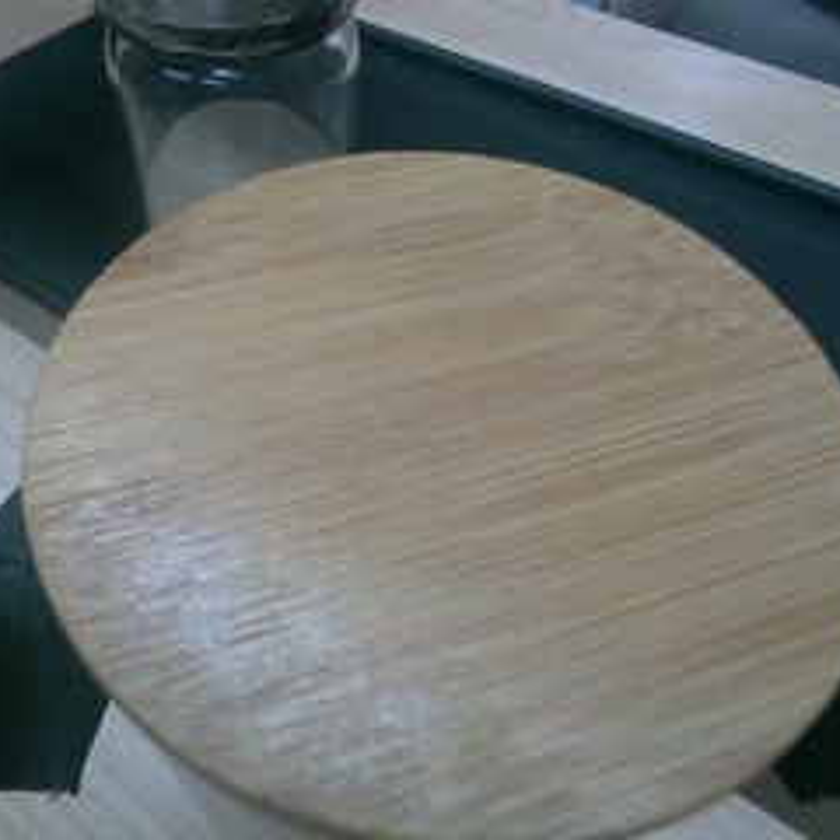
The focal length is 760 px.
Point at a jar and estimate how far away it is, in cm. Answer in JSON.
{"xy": [232, 71], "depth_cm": 15.4}
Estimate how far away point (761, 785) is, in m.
0.164
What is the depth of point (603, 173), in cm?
27.5
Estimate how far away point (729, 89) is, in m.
0.334
